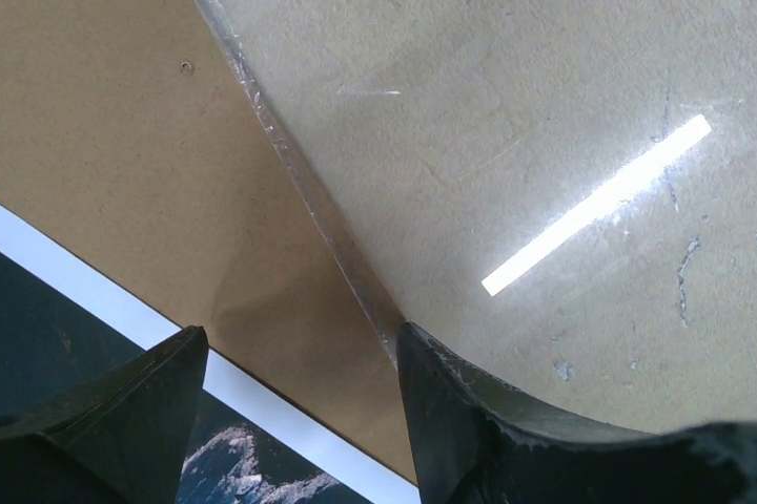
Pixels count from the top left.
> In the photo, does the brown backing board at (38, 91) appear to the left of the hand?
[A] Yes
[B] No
A
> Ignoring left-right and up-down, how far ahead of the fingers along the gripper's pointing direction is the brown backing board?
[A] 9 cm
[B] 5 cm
B
